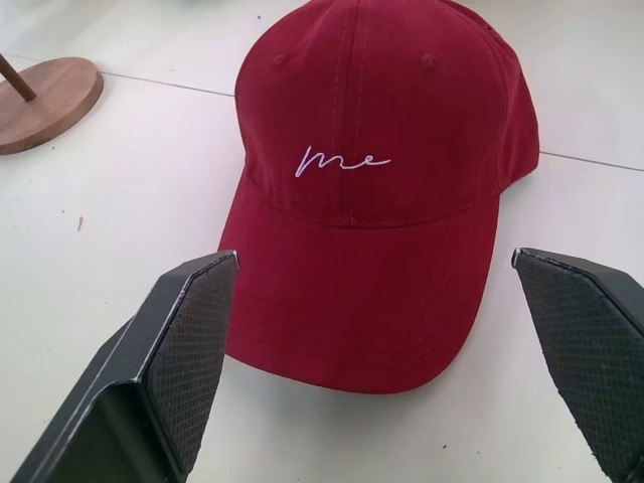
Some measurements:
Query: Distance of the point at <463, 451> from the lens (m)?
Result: 0.147 metres.
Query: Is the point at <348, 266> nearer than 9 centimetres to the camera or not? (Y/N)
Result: N.
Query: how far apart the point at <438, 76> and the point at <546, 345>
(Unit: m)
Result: 0.114 metres.
